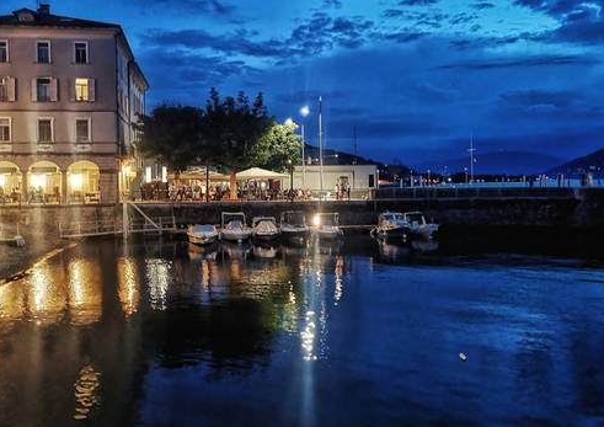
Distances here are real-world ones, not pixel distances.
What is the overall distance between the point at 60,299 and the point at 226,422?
1582 cm

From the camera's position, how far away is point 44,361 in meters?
18.3

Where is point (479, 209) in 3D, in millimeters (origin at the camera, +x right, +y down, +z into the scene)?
(18105, -397, 66408)

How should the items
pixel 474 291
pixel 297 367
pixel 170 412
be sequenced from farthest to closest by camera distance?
1. pixel 474 291
2. pixel 297 367
3. pixel 170 412

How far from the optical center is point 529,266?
133 feet

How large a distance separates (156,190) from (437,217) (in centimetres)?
2836

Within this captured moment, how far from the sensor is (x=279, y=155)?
6656 cm

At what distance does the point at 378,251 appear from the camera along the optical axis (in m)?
47.8

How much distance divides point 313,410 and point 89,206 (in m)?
43.4

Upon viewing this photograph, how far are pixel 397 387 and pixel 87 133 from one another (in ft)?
152

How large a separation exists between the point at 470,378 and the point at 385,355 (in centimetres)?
295

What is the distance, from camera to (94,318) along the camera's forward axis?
79.2ft

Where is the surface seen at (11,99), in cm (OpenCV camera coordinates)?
(-2549, -1004, 5484)

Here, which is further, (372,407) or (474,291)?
(474,291)

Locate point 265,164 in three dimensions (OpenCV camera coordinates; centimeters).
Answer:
(-383, -510, 6602)

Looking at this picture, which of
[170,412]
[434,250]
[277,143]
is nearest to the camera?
[170,412]

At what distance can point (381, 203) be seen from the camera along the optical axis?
213ft

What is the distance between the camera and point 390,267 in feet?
130

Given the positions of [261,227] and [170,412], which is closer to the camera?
[170,412]

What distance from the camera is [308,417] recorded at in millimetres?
14655

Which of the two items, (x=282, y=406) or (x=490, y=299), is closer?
(x=282, y=406)

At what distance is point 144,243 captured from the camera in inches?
2021

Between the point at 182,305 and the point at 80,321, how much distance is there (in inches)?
186
